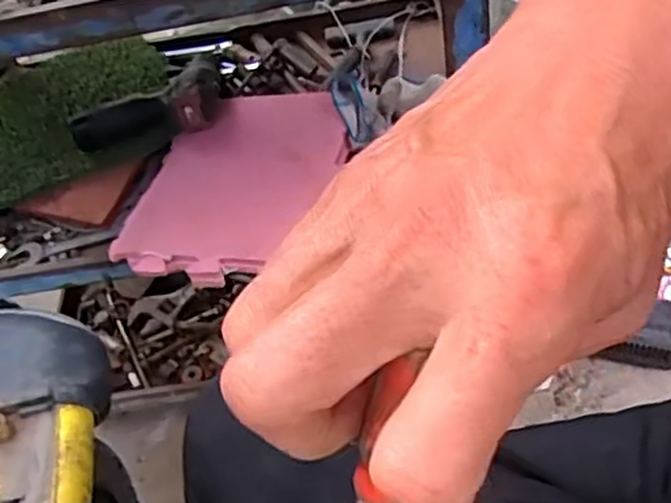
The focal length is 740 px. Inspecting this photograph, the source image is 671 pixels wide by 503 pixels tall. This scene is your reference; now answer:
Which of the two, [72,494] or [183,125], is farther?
[183,125]

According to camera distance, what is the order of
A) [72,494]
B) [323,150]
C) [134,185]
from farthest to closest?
[134,185] > [323,150] > [72,494]

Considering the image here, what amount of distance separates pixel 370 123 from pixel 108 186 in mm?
315

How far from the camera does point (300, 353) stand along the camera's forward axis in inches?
6.63

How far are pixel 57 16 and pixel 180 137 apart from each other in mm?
312

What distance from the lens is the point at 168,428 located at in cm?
110.5

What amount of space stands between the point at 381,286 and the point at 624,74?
0.084m

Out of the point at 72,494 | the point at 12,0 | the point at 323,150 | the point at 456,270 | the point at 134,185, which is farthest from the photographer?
the point at 134,185

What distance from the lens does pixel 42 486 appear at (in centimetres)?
48.0

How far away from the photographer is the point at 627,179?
0.176m

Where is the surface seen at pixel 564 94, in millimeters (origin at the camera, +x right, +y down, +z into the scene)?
(58, -40, 185)

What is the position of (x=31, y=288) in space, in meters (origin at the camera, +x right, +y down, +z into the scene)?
(-0.326, 0.039, 0.808)

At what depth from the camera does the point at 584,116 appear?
180 millimetres

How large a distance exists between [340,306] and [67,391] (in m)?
0.397

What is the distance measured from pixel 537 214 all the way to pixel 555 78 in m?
0.044

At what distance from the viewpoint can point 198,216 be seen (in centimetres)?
76.0

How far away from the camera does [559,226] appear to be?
16.5cm

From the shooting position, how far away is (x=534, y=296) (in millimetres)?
159

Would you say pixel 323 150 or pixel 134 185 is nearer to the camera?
pixel 323 150

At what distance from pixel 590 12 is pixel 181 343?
0.944m

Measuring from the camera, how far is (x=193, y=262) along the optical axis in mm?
726

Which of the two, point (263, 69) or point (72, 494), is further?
point (263, 69)

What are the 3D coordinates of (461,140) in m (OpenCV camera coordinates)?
(0.032, -0.029, 0.188)
